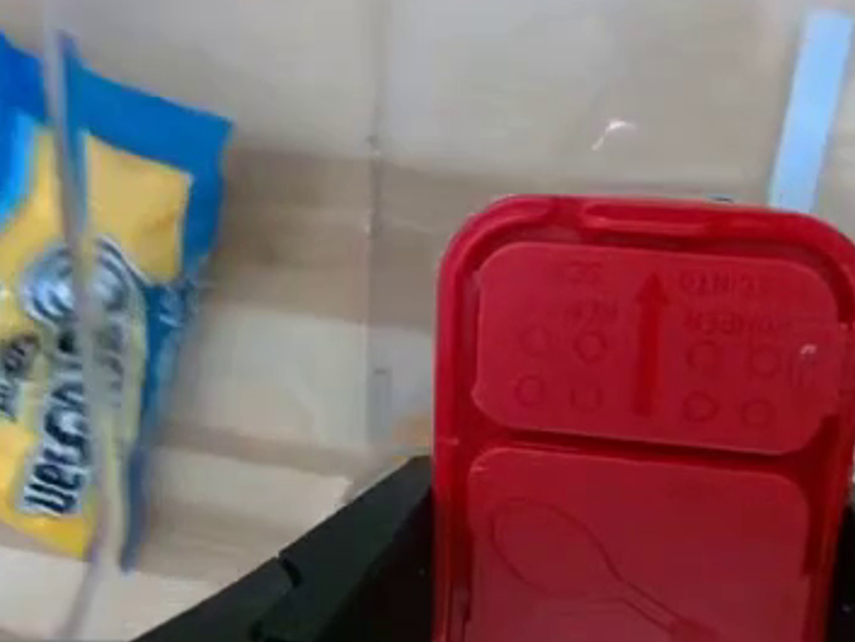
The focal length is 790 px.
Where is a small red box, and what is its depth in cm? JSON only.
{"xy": [652, 359], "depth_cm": 8.5}
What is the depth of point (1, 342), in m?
0.16
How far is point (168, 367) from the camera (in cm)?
19.3
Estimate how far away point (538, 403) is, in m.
0.09
